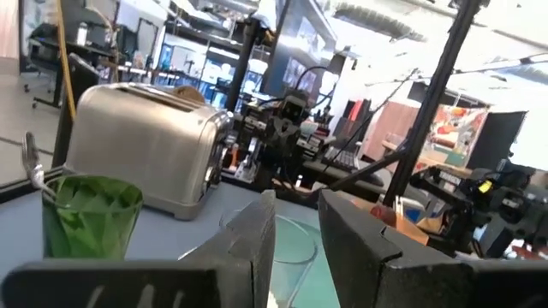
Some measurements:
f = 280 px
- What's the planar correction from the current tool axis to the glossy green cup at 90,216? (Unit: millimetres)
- left: 189 mm, down: 89 mm
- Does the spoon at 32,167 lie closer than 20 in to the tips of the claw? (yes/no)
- yes
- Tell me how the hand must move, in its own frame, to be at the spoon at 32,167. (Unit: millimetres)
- left: 227 mm, down: 37 mm, forward: 129 mm
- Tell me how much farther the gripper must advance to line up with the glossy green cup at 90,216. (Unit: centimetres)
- roughly 13.1 cm
